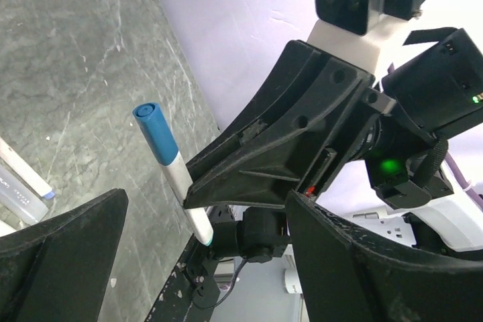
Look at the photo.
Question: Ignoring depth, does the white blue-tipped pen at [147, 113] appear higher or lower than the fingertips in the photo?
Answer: In the photo, the white blue-tipped pen at [147, 113] appears higher than the fingertips.

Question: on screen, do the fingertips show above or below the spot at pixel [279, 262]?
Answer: The fingertips appear above the spot at pixel [279, 262] in the 2D image.

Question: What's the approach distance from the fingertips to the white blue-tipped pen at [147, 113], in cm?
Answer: Approx. 1.3cm.

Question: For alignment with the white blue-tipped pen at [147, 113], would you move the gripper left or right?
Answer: Left, as far as I can tell.

